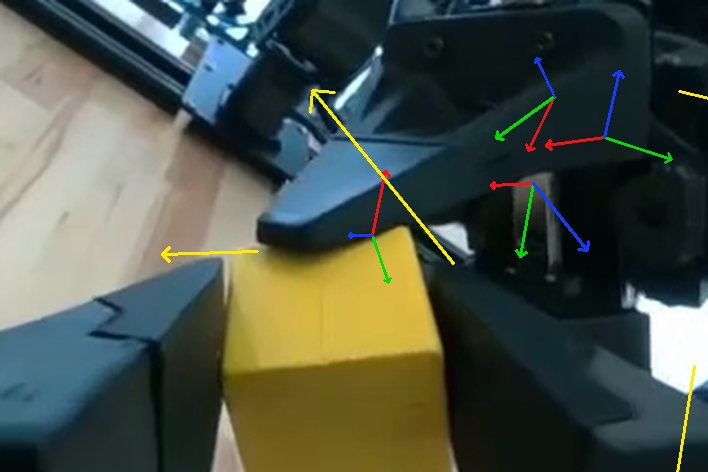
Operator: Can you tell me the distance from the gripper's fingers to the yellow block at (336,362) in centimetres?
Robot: 2.0 cm
